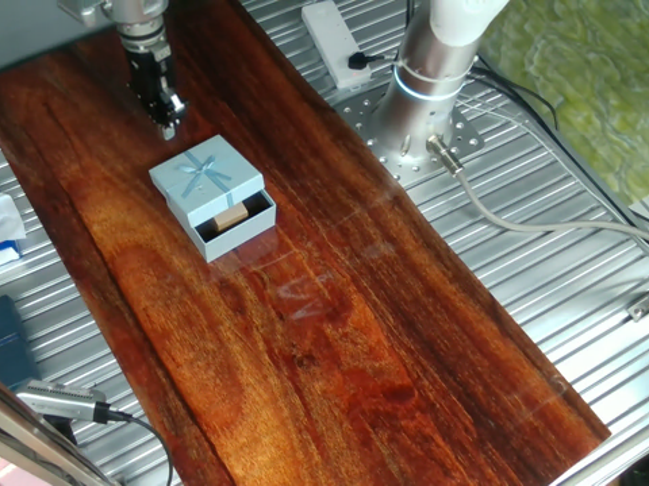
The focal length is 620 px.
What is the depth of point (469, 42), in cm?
96.5
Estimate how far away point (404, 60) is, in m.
1.046
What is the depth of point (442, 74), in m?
1.021
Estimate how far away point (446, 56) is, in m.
0.985
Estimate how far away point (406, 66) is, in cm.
104.9
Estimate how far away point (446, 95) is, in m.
1.073
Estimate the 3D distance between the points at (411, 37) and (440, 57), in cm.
5.8
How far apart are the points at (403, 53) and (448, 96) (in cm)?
11.1
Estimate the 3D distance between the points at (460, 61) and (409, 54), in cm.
8.3
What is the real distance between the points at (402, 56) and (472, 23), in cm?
15.0
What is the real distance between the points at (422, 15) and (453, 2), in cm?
8.2
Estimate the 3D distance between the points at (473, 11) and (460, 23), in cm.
2.6
